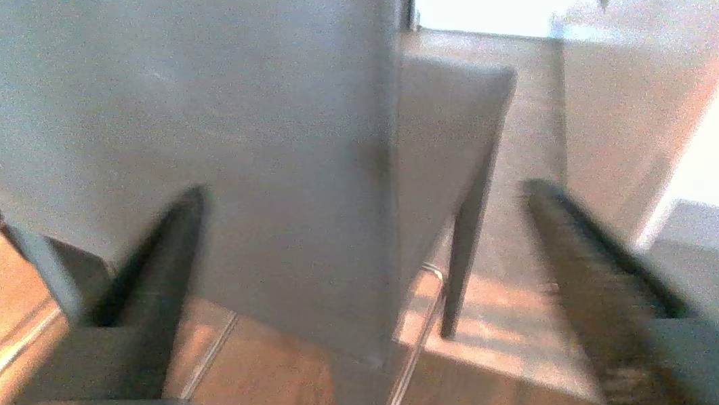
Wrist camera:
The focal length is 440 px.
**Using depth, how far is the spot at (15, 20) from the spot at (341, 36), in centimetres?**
17 cm

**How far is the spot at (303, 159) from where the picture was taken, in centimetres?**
18 cm

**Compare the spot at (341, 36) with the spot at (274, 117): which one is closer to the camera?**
the spot at (341, 36)

